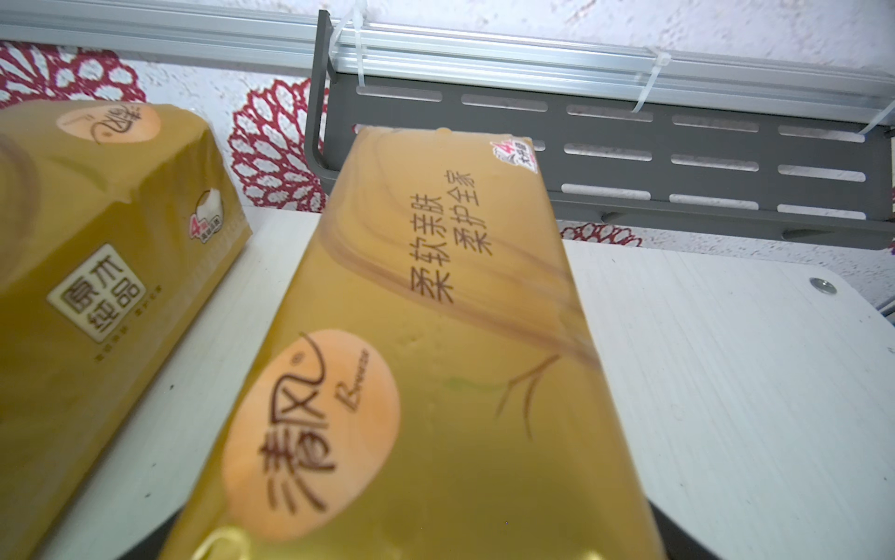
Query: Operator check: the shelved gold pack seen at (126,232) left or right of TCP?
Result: left
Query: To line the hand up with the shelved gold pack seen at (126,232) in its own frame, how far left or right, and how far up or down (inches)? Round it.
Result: 4 to the left, then 2 up
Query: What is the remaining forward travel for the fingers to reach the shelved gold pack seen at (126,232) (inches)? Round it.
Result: 2
